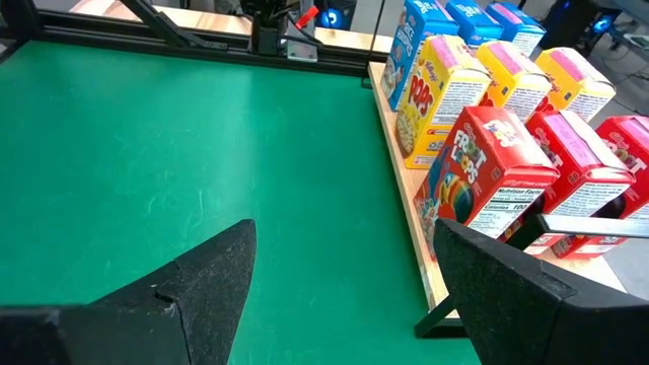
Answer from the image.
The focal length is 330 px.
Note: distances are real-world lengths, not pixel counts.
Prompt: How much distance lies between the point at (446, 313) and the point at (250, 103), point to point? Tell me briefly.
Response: Around 366mm.

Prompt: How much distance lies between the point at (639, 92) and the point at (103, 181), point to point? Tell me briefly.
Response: Around 3627mm.

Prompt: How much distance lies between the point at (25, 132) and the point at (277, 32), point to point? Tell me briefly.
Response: Around 355mm.

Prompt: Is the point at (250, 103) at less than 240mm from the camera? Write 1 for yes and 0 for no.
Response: 0

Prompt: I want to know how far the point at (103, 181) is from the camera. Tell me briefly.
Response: That's 346mm.

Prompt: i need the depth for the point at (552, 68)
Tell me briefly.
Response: Roughly 337mm.

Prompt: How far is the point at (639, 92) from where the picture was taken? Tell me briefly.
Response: Approximately 2598mm.

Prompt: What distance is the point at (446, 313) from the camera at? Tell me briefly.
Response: 248mm or so.

